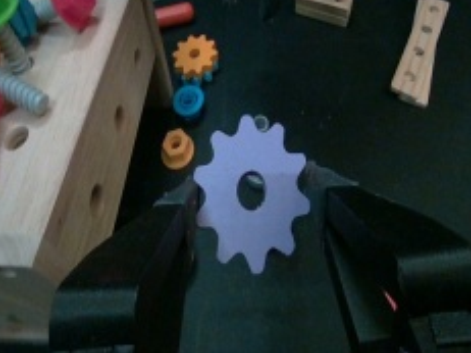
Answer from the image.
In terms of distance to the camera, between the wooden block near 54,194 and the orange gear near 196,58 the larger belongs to the orange gear.
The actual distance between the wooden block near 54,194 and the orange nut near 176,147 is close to 7 inches.
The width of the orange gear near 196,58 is 2 inches.
